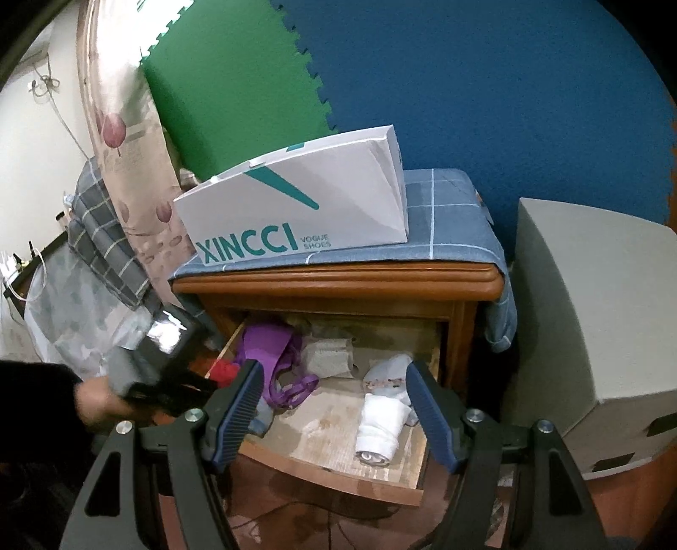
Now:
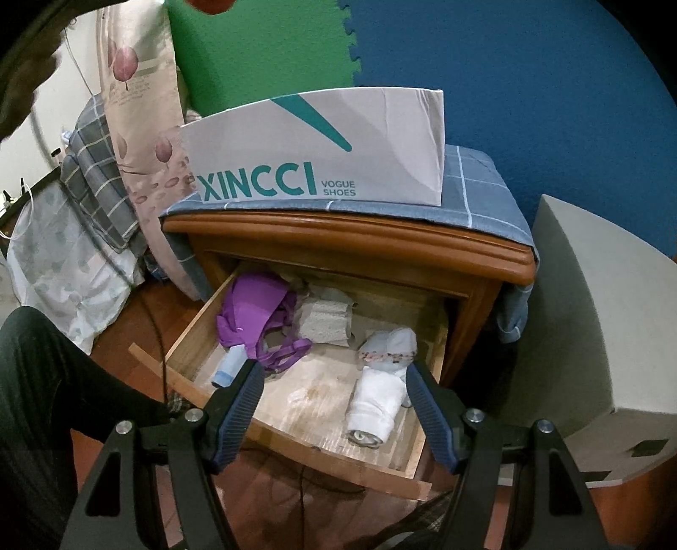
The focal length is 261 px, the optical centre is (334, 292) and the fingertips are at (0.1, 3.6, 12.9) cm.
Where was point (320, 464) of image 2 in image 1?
[336, 484]
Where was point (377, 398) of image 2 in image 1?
[380, 421]
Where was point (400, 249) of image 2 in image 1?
[373, 289]
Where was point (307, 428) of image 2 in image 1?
[322, 454]
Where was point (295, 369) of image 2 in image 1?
[307, 403]
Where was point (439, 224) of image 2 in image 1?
[403, 261]
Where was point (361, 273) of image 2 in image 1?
[348, 312]
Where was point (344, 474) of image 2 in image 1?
[358, 491]
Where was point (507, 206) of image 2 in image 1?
[474, 226]
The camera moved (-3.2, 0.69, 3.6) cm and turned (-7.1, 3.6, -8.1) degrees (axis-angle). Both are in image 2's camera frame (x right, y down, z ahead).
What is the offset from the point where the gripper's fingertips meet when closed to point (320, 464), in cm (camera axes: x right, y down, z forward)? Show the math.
Match in image 1: (336, 484)
Lens distortion: too large to triangulate
Depth by eye ~ 16.7 cm
Right of the camera ~ -1.1 cm
Down from the camera ~ 13.2 cm
Offset = (right, down, depth) - fingertips = (-1.1, 13.2, 16.7) - (0.1, 3.6, 12.9) = (-1.2, 9.6, 3.8) cm
Would closing now pinch that exact spot? no
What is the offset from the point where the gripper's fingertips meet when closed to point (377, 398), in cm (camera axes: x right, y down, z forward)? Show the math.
Match in image 1: (380, 421)
Lens distortion: large, but it mostly cancels out here
With the camera's turn undone = (380, 421) rotated by (7.1, -3.6, 8.1) degrees = (346, 386)
Parallax in x = 346 - 377 = -31 px
Pixels from centre = 346 - 334 = 12 px
Depth = (focal length * move right - pixels from centre * move ahead) / parallax = (261 * (-3.2) - 12 * 3.6) / (-31) = (-835.2 - 43.2) / (-31) = -878.4 / (-31) = 28.3 cm
Right of the camera ~ 4.9 cm
Down from the camera ~ 12.4 cm
Offset = (right, down, depth) - fingertips = (4.9, 12.4, 28.3) - (0.1, 3.6, 12.9) = (4.8, 8.8, 15.4) cm
Would closing now pinch that exact spot? no
